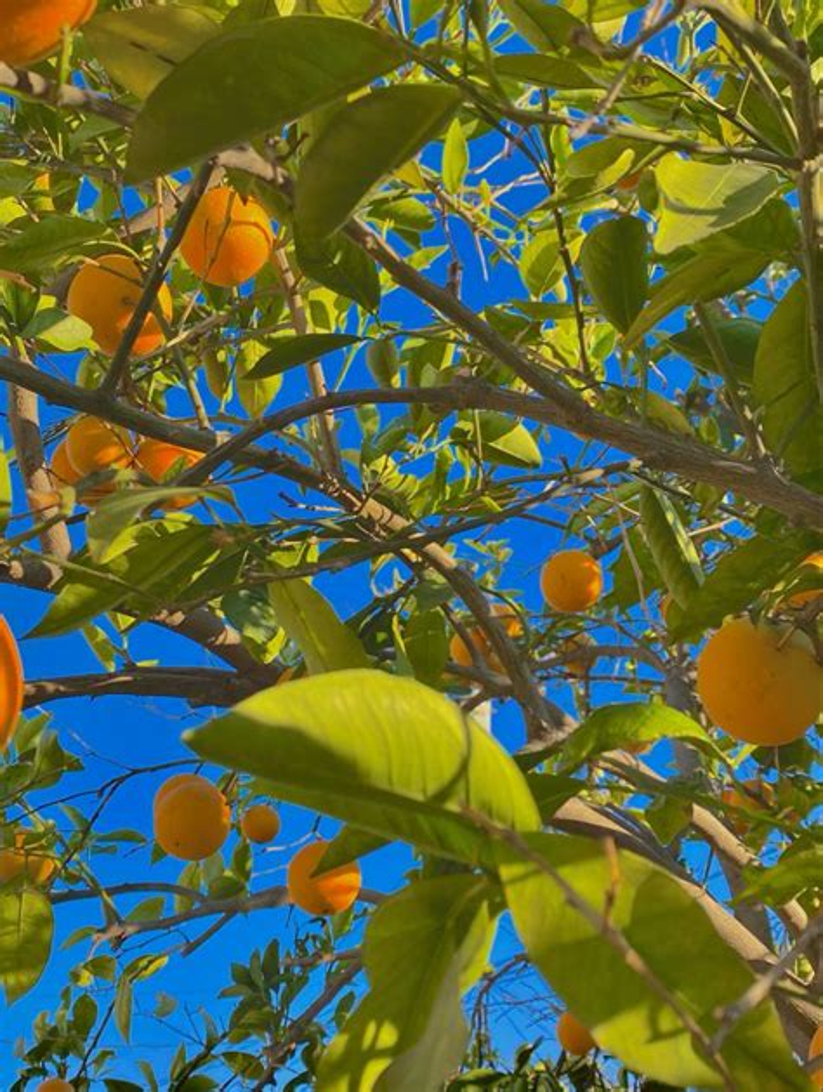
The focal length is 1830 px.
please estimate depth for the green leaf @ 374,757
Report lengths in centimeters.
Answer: 46.5 cm from the camera.
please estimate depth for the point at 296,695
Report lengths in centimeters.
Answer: 45.8 cm from the camera.
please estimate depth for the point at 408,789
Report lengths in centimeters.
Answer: 47.3 cm from the camera.
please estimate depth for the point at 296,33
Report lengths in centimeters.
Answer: 52.5 cm from the camera.
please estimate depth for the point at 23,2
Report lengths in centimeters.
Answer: 57.1 cm from the camera.
